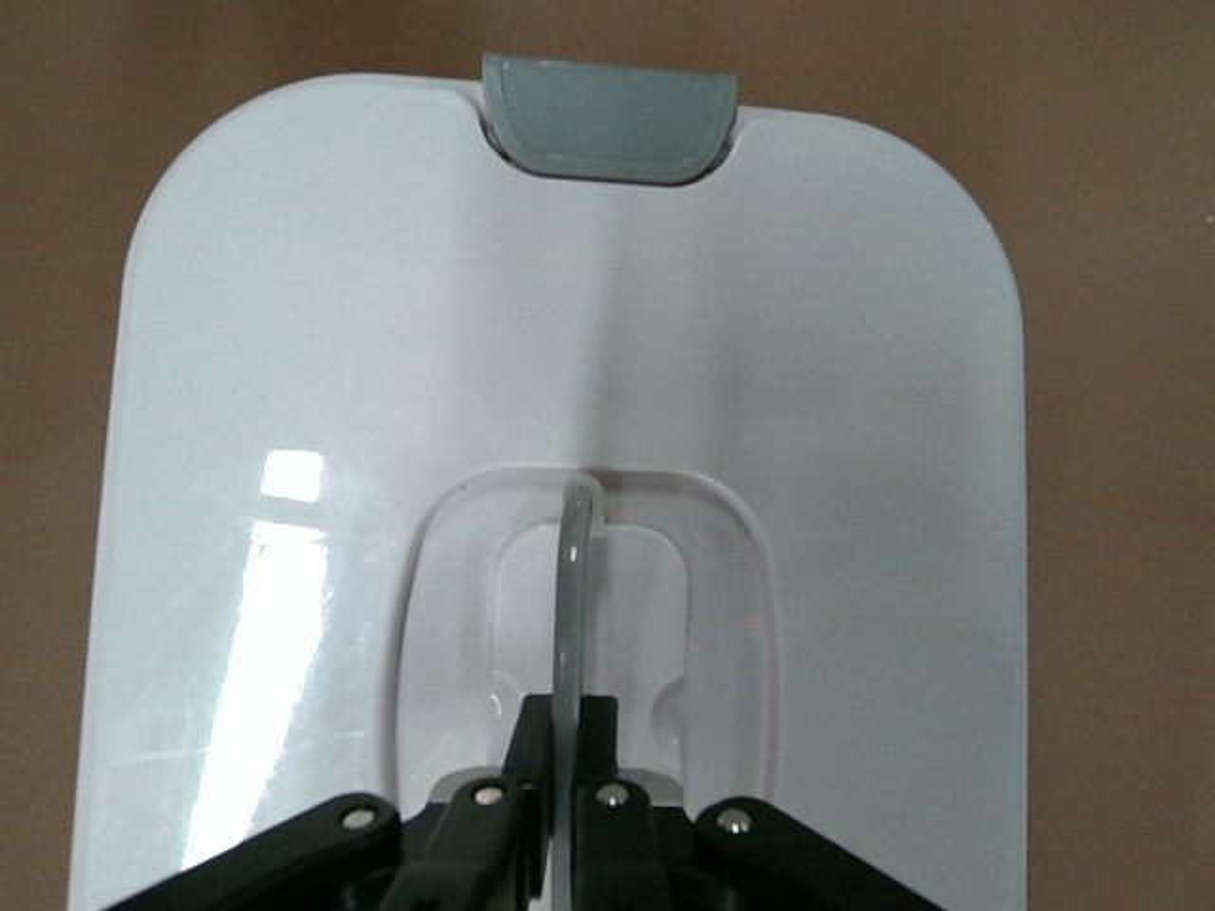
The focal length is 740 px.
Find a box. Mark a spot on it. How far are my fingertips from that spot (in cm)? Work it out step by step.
Where the fingertips would meet: at (567, 741), depth ≈ 16.4 cm
Box: at (228, 380), depth ≈ 18.2 cm
Forward = object depth − fingertip depth = 18.2 − 16.4 = 1.8 cm
Right of the fingertips ≈ -8.5 cm
Down from the fingertips ≈ -8.3 cm
Total distance = √(forward² + right² + down²) = √(1.8² + (-8.5)² + (-8.3)²) = 12.0 cm
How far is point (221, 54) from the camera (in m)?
0.32
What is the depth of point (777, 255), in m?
0.20
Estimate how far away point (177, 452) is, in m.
0.18
